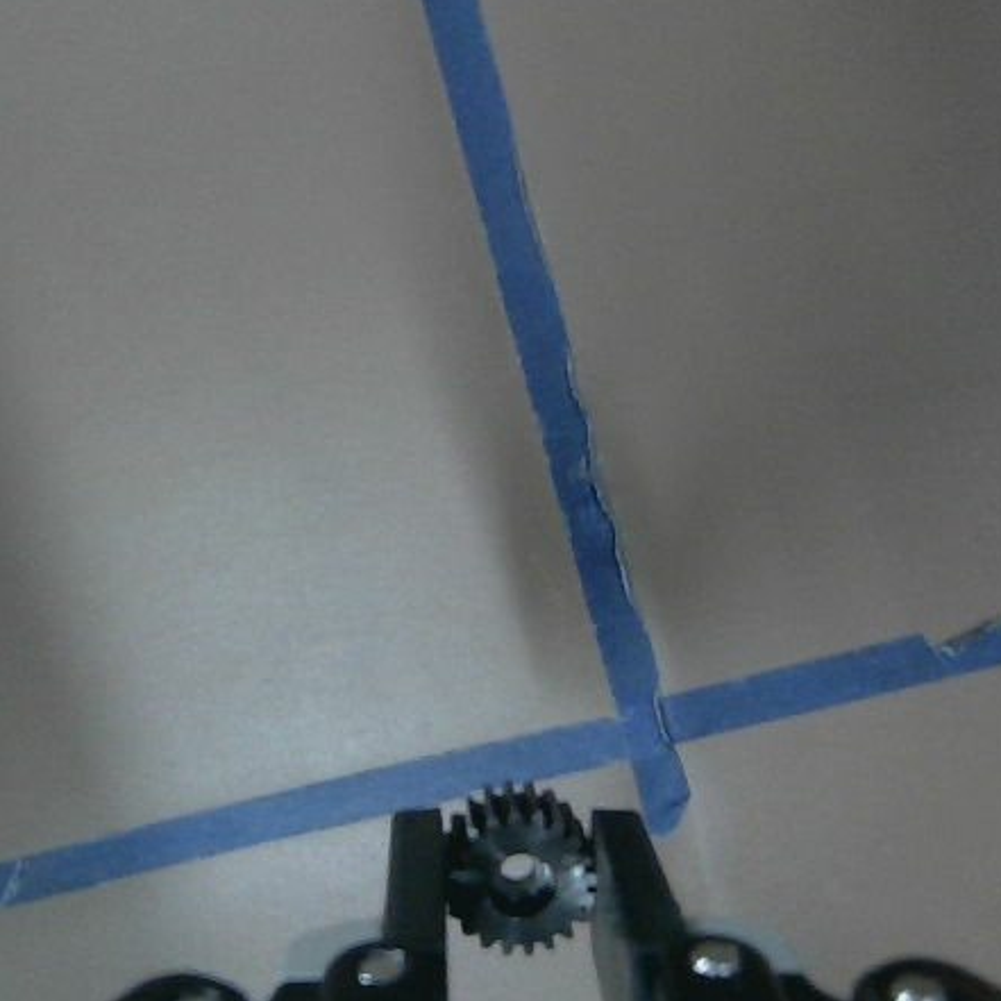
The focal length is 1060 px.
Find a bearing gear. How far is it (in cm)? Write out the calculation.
Location: (520, 865)
Edge pixels: (520, 788), (520, 945)
Apparent size = 945 - 788 = 157 px
Real size ≈ 2.1 cm
Depth = focal length × real size / apparent size = 1060 × 2.1 / 157 = 14.2 cm
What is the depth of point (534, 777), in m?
0.212
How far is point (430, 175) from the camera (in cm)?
19.8
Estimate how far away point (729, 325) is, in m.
0.196
